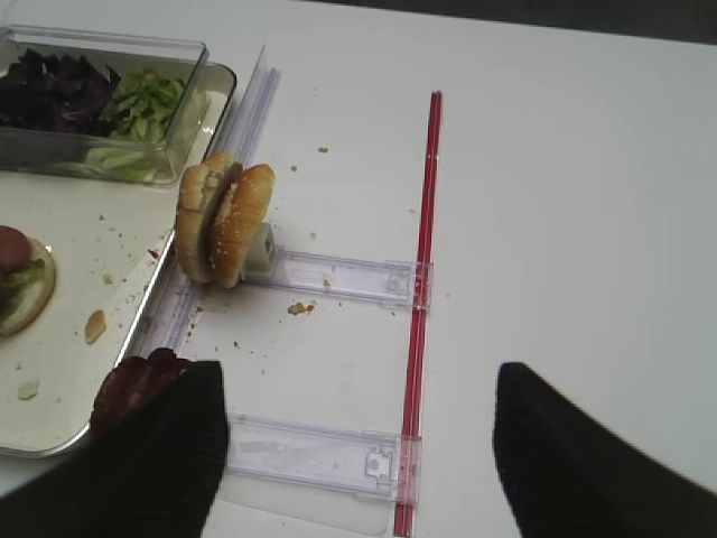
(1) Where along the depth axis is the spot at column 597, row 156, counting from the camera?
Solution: 49.3cm
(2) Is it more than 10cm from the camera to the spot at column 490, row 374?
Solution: Yep
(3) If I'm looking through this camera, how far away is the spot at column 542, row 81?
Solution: 55.6cm
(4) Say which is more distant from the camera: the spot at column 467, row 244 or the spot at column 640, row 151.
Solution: The spot at column 640, row 151
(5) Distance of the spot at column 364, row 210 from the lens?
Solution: 44.5cm
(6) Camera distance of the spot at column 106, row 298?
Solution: 38.4cm
